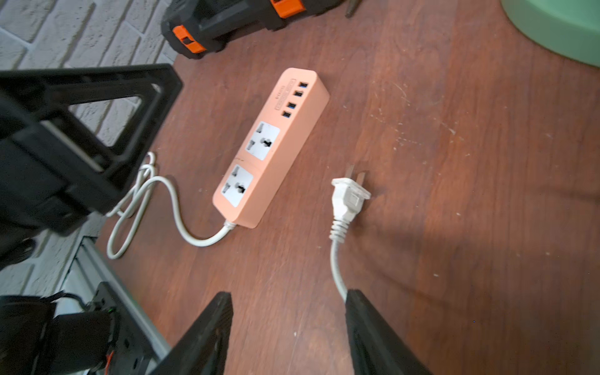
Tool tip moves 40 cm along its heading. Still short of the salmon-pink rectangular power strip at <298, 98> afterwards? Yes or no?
no
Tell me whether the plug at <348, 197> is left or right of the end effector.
right
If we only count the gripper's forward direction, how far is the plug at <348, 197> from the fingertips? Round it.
3 in
